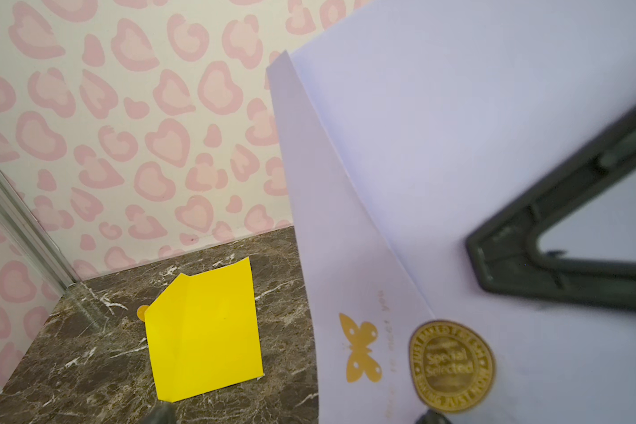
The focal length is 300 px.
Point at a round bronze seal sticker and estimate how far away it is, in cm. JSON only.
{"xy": [453, 369], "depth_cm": 7.6}
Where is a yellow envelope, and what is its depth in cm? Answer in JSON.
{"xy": [198, 319], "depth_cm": 44.1}
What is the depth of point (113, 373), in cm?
40.1
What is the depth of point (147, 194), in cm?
54.4
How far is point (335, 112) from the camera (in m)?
0.100
